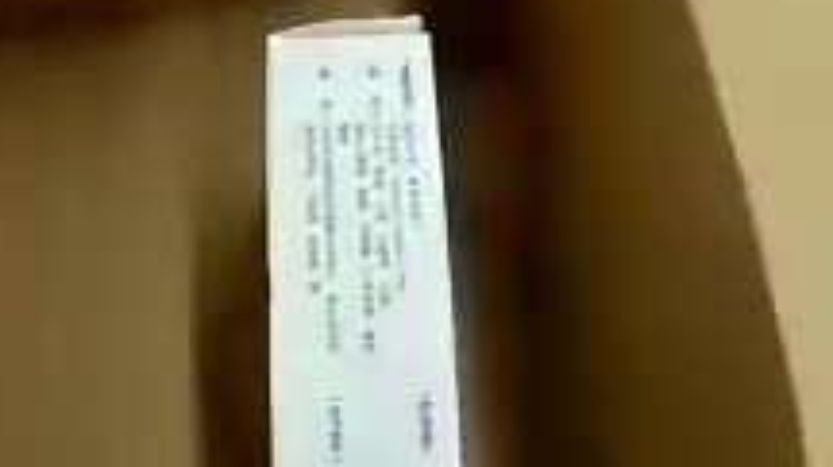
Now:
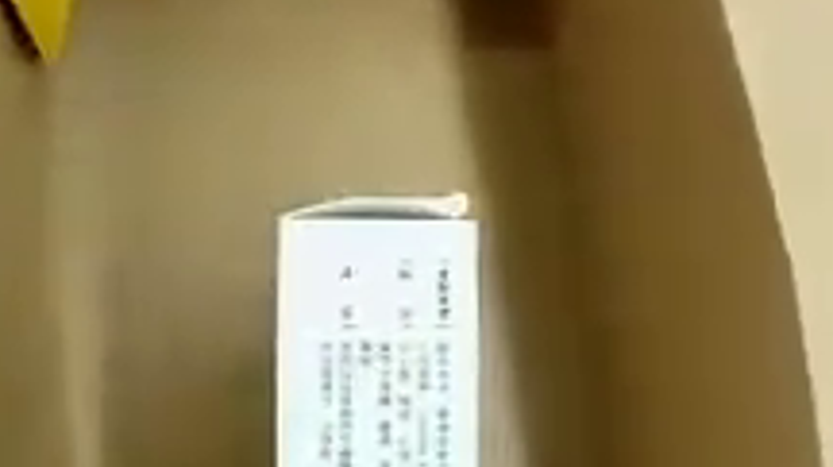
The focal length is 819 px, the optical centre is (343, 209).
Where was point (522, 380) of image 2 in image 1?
out of view
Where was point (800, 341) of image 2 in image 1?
out of view
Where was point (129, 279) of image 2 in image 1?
[33, 382]
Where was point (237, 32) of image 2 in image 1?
[153, 90]
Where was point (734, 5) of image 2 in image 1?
[716, 3]
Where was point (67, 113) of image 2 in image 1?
out of view
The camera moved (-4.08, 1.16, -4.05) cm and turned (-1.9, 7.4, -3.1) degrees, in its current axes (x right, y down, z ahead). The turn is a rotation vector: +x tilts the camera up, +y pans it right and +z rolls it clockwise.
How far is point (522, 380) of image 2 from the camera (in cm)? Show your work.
Same point in image 1: out of view, so can't triangulate
Depth ≈ 21.9 cm
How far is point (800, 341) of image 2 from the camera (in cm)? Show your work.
Same point in image 1: out of view, so can't triangulate
Depth ≈ 14.0 cm
